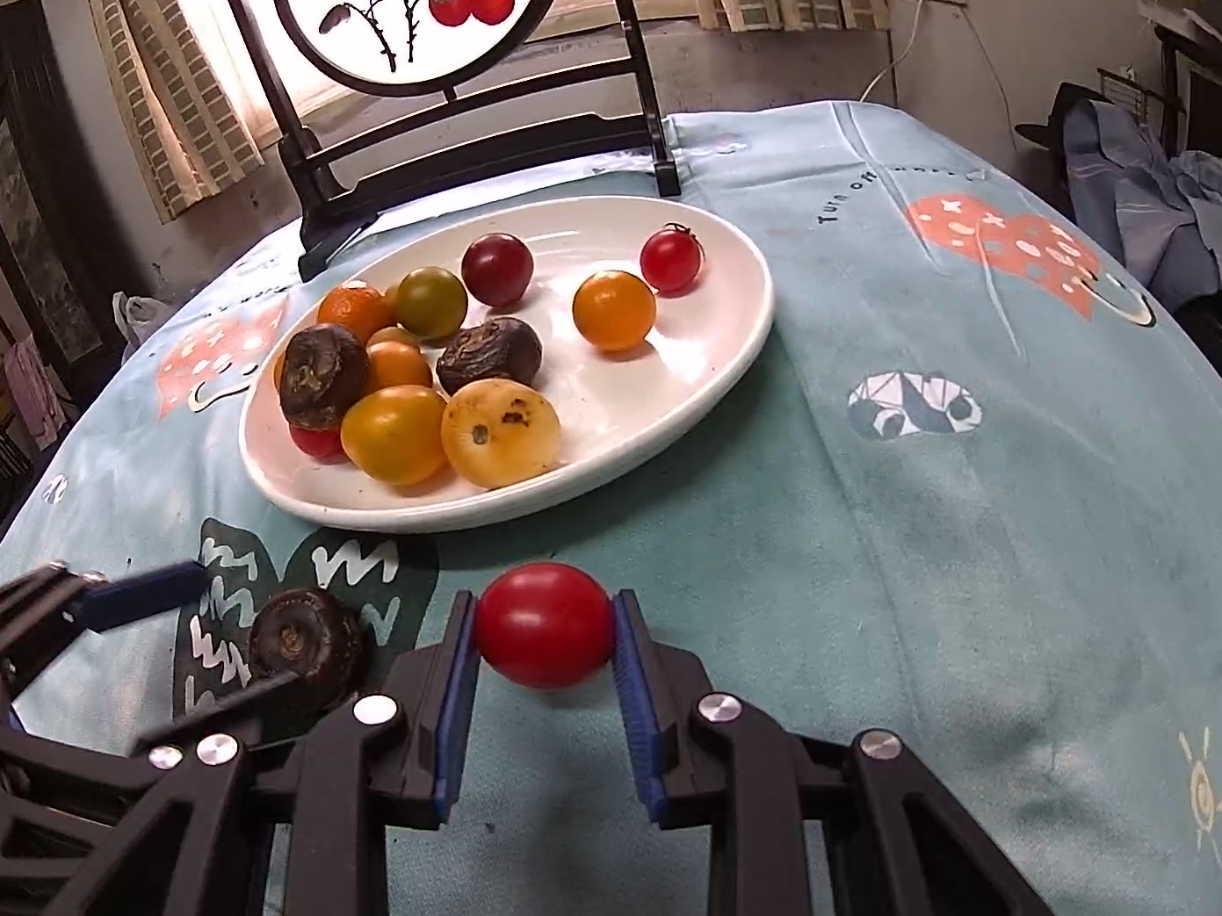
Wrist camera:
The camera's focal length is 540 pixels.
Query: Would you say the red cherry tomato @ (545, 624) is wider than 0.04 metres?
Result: no
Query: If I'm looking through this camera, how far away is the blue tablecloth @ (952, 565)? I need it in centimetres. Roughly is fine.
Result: roughly 12 centimetres
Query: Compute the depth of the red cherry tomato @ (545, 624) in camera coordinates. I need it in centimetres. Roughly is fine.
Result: roughly 11 centimetres
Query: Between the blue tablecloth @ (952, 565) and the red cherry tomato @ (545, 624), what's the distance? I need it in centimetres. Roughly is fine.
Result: roughly 11 centimetres
